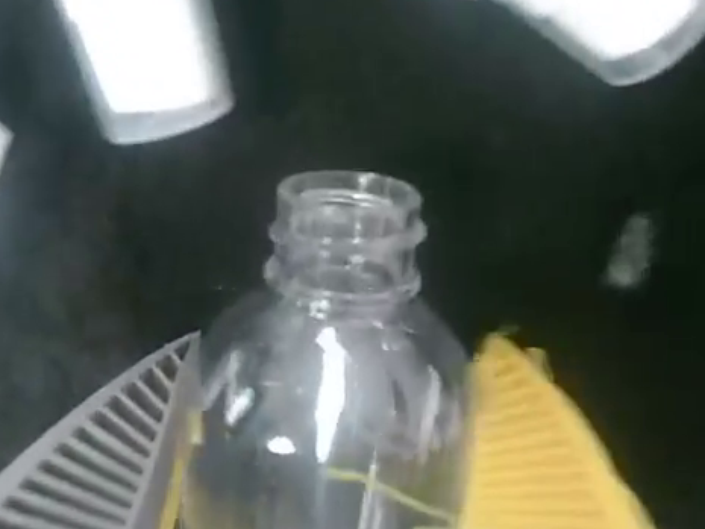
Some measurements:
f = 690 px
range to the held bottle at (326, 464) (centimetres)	9.4
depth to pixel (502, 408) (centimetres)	11.0
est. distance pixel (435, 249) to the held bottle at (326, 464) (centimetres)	4.2
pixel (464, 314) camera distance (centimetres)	12.2
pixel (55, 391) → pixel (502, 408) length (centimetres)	7.9
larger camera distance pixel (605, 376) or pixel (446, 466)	pixel (605, 376)
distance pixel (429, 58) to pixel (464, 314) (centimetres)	4.4
